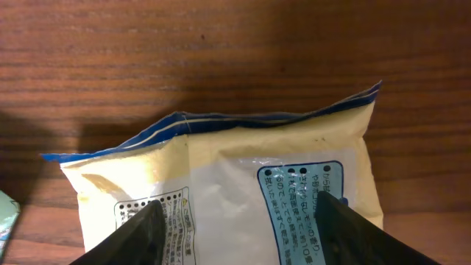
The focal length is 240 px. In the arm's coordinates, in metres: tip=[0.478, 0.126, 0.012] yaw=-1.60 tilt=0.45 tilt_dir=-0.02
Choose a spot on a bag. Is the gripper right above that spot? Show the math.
Bag: at (234, 170)
Going straight down, the gripper lands at: (233, 216)
Offset right in the image ≈ 0.000 m
Offset up in the image ≈ 0.019 m
Image right, in the arm's axes = (cos(yaw), sin(yaw)) = (cos(-1.60), sin(-1.60)) = (-0.029, -1.000)
Image up, in the arm's axes = (-sin(yaw), cos(yaw)) = (1.000, -0.029)
Move = offset right * image right + offset up * image up = 0.000 * (-0.029, -1.000) + 0.019 * (1.000, -0.029) = (0.019, -0.001) m
Target = tip + move = (0.478, 0.126) + (0.019, -0.001) = (0.497, 0.125) m
Length of the move = sqrt(0.019^2 + (-0.001)^2) = 0.019 m
Lined up (within 0.02 m)? 0.019 < 0.02, so yes
